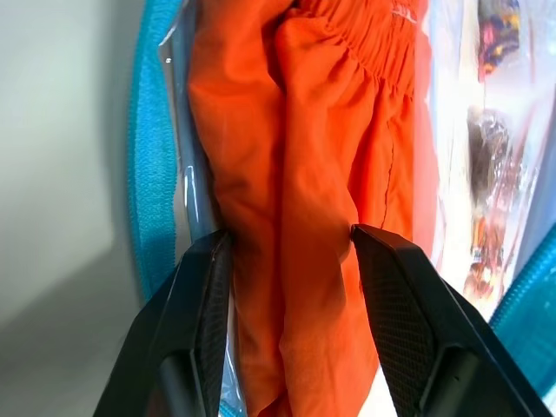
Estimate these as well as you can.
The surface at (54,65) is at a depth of 69 mm.
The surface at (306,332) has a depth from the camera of 99 mm.
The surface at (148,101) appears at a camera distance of 79 mm.
